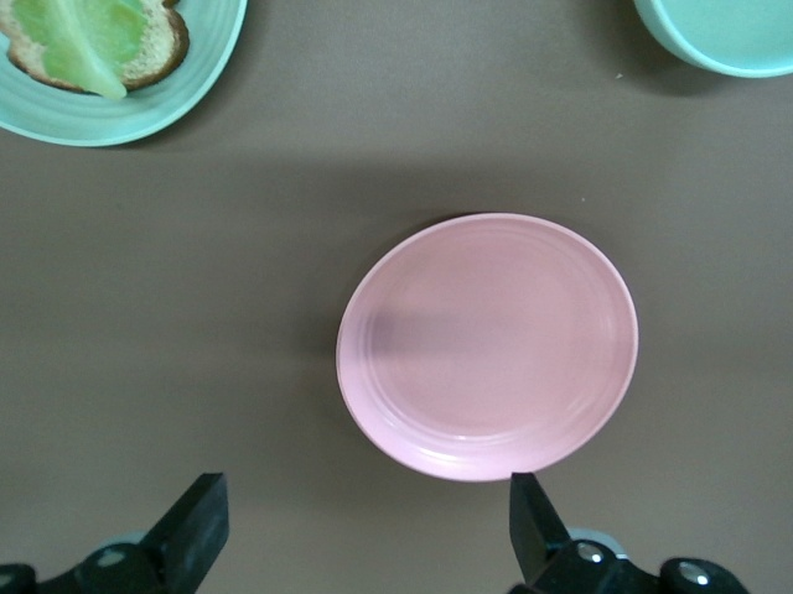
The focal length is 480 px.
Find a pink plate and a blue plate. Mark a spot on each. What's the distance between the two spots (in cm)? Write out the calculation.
Pink plate: pixel (488, 345), depth ≈ 33.8 cm
Blue plate: pixel (47, 114), depth ≈ 26.7 cm
Offset across the image ≈ 29.4 cm
Depth offset = 33.8 − 26.7 = 7.1 cm
Total distance = √(offset across the image² + depth offset²) = √(29.4² + 7.1²) = 30.2 cm
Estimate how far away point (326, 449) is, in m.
0.370
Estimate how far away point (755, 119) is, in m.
0.286
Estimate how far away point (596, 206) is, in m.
0.304
